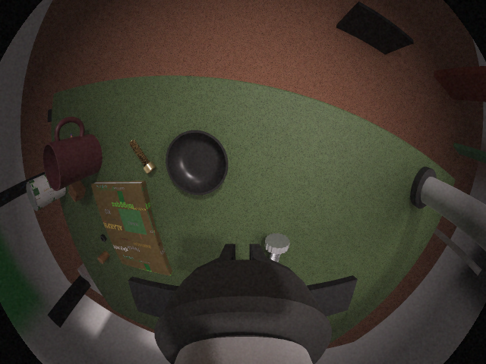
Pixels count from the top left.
To aim directly at the bowl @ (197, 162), the end effector must shift, in its own camera frame, up.
Right now, the book is 236 mm from the gripper tips.
Looking down the gripper's axis, the fingertips are behind the bolt @ (276, 245) by 85 mm.
Seen from the hand camera, aiming at the bolt @ (143, 158) calls for a shift up.
Compared with the fingertips, the cylinder @ (103, 257) sits off to the side by 359 mm left.
